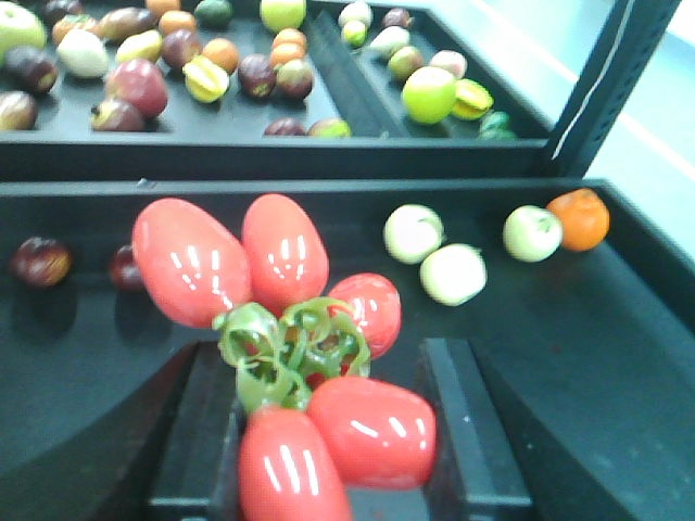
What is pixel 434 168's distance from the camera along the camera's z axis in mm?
961

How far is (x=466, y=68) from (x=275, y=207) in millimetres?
1269

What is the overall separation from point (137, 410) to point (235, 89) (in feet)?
3.541

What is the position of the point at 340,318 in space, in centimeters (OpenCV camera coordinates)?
(0.1, 1.9, 12.4)

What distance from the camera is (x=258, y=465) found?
9.1 centimetres

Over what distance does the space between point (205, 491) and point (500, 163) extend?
3.232 feet

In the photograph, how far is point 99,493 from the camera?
0.065 m

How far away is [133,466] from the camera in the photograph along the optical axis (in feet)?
0.242

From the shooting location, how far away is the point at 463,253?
0.713 m

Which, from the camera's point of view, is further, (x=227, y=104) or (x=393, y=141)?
(x=227, y=104)

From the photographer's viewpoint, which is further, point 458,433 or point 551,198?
point 551,198

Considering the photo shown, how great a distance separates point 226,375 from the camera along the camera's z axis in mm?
104

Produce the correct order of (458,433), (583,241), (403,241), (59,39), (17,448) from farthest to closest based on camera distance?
1. (59,39)
2. (583,241)
3. (403,241)
4. (17,448)
5. (458,433)

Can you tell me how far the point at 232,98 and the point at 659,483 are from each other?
923 millimetres

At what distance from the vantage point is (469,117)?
116.6 centimetres

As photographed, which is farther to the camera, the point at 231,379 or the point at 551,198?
the point at 551,198

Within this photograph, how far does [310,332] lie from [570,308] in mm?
754

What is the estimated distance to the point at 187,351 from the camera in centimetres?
11.5

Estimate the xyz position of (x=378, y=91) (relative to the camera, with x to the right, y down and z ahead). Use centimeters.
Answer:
(9.0, -30.2, 111.7)

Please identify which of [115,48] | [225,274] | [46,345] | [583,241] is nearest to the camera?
[225,274]

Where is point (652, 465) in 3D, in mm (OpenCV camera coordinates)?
(354, 257, 602)

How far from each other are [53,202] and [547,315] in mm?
681

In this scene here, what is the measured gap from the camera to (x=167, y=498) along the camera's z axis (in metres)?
0.078
